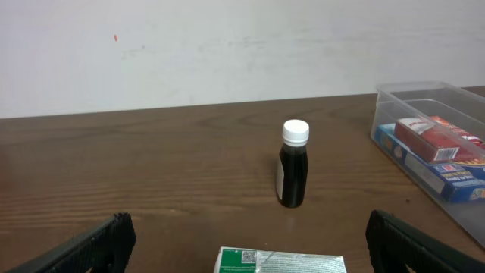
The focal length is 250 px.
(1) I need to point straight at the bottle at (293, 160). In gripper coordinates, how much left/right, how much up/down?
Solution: 6 centimeters to the right / 8 centimeters down.
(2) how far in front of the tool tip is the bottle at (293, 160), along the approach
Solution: 18 centimeters.
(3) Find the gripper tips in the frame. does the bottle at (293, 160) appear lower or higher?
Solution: Higher.
